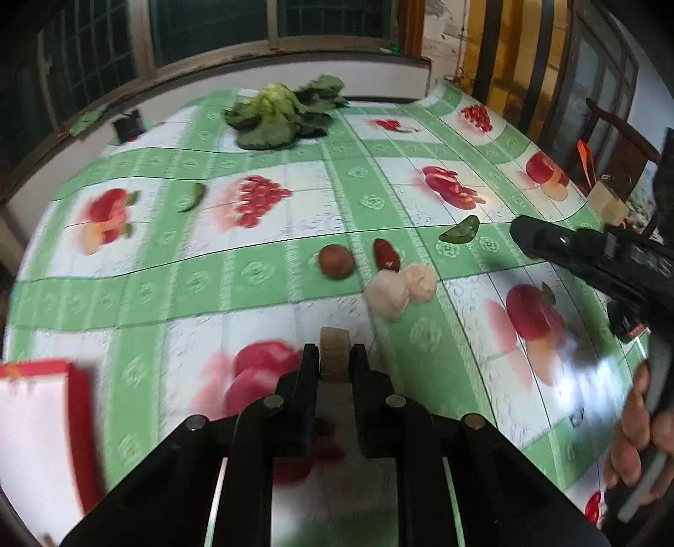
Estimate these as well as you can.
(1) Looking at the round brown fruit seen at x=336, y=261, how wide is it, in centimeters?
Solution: The round brown fruit seen at x=336, y=261: about 2.4 cm.
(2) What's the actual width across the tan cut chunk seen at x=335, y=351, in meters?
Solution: It measures about 0.013 m.
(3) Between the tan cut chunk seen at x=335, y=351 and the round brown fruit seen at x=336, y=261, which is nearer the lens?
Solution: Looks like the tan cut chunk.
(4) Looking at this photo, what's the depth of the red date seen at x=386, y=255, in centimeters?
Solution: Close to 17.9 cm.
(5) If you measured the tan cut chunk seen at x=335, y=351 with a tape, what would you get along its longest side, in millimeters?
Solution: Around 27 mm, longest side.
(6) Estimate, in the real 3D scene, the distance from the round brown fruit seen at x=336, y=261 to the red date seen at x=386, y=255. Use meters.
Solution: Estimated: 0.038 m.
